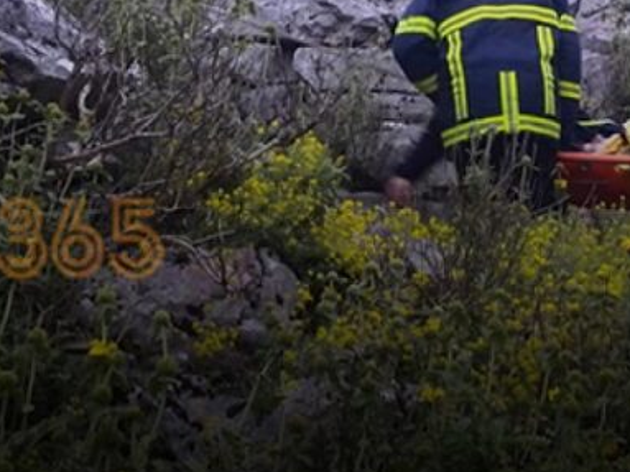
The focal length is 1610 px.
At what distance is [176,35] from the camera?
5519mm

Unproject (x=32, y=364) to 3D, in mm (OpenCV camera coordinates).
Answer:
(-547, 248, 3203)

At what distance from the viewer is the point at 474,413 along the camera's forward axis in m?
3.00

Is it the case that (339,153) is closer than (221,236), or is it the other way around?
(221,236)

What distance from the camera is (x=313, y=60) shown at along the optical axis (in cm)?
803

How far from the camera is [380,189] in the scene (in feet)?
23.0

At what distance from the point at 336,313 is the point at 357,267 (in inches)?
34.8

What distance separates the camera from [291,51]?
8252 mm

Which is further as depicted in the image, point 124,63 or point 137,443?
point 124,63

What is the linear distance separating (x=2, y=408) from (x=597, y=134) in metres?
3.94

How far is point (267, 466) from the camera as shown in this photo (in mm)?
2883

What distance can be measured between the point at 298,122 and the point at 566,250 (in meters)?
2.12

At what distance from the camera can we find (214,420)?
314 cm

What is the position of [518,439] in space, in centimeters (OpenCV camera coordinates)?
(37, 37, 289)

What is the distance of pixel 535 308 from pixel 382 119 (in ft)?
12.8

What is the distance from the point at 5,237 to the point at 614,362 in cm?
144

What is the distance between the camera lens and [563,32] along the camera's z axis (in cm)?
654

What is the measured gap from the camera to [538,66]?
252 inches

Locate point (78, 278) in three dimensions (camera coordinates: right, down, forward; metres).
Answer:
(-0.55, 0.10, 3.80)

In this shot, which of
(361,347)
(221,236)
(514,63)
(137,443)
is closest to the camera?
(137,443)

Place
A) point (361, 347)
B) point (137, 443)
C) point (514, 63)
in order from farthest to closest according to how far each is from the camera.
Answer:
point (514, 63) > point (361, 347) > point (137, 443)

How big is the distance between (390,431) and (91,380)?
0.58 m

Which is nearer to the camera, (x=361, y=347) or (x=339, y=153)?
(x=361, y=347)
